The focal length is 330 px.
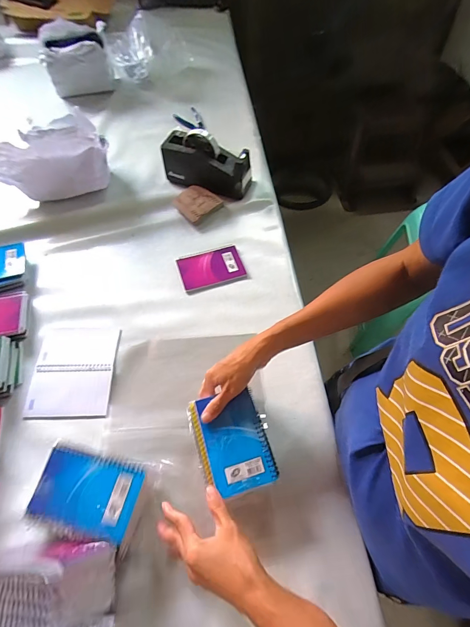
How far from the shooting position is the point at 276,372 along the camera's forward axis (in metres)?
0.576

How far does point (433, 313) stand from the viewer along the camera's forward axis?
0.245 metres

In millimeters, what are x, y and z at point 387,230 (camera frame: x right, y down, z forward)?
(967, -525, 2087)

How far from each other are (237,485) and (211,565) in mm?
100

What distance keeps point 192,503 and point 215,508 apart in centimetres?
10.8

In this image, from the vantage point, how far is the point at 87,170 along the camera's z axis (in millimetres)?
759

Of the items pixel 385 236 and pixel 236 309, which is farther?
pixel 385 236

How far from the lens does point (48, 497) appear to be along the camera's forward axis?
422 millimetres

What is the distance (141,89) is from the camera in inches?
40.44

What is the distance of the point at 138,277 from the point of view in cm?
67.4

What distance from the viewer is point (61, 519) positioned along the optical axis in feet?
1.354

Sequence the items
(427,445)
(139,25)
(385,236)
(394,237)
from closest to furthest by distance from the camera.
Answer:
(427,445) → (139,25) → (394,237) → (385,236)

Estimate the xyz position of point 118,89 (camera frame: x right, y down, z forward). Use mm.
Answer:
(-364, -699, 1029)

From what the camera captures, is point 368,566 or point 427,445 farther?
point 368,566

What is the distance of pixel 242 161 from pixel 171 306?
37.1 centimetres

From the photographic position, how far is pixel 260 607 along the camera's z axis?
0.305m

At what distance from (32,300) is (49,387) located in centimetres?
20.0

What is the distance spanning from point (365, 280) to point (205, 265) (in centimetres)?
35.3

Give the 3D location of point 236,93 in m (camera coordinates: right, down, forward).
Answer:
(0.005, -0.690, 1.033)

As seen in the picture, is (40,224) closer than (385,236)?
Yes

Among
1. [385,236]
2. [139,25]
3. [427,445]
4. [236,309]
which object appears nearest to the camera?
[427,445]

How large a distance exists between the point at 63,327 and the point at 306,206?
1.822 meters

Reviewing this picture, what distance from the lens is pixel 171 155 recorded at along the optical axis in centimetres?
77.0
